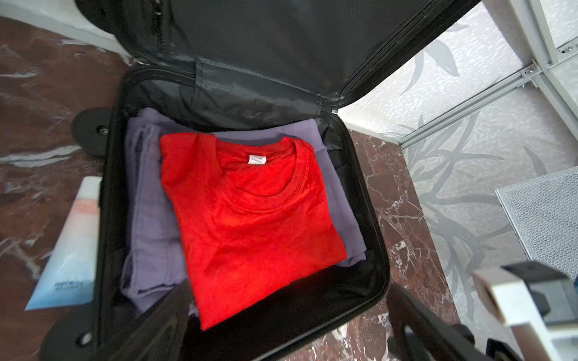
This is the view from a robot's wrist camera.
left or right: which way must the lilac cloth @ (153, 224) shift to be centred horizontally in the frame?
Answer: right
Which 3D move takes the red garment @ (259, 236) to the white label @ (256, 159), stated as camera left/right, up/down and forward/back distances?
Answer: left by 0.4 in, up by 3.8 in and forward by 1.5 in
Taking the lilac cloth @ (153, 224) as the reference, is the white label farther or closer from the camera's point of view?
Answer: farther
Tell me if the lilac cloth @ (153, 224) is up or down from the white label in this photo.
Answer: down
